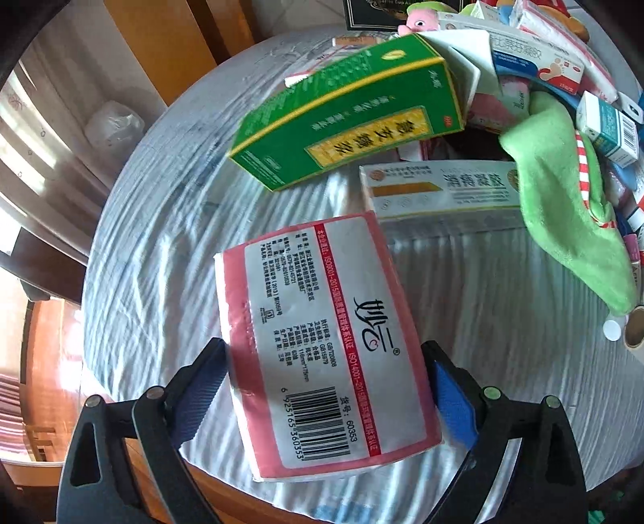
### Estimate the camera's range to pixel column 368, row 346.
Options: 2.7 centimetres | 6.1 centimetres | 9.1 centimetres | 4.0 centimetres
9.1 centimetres

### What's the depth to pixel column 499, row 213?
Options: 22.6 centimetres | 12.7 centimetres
12.7 centimetres

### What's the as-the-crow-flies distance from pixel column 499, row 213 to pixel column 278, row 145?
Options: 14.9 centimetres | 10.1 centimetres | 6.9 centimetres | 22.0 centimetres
14.9 centimetres

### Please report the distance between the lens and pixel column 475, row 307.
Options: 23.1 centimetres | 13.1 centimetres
13.1 centimetres

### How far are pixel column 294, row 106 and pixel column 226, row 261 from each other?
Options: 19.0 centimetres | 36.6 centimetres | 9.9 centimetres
9.9 centimetres

